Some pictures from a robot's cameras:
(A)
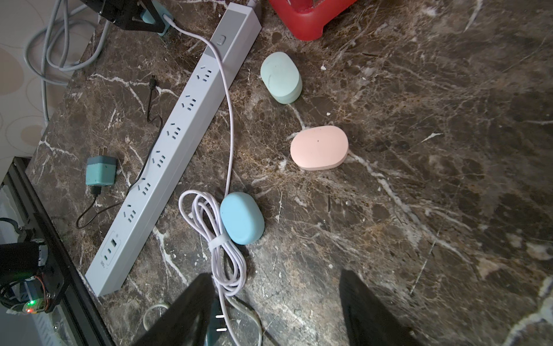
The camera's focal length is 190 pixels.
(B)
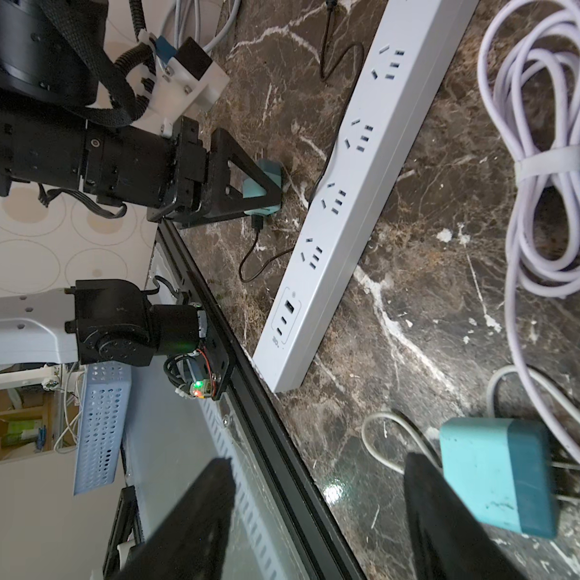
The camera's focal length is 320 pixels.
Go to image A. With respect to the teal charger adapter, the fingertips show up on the right side of the frame.
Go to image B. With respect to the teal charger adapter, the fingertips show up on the left side of the frame.
